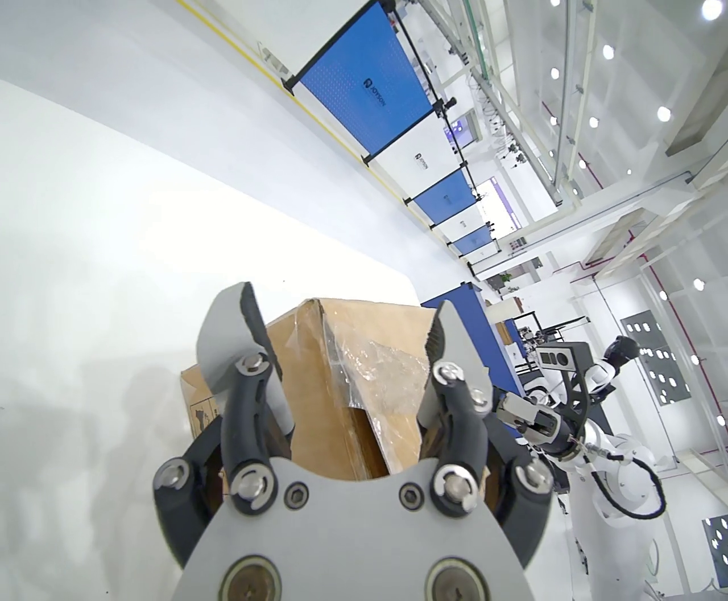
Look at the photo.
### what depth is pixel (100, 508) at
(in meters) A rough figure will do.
Looks like 0.15 meters.

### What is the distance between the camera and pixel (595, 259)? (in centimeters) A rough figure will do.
572 centimeters, roughly.

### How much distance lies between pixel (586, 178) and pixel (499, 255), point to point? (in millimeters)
2301 millimeters or so.

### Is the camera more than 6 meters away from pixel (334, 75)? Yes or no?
No

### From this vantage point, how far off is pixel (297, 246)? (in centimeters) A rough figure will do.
45 centimeters from the camera.

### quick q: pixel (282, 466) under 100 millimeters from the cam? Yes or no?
Yes

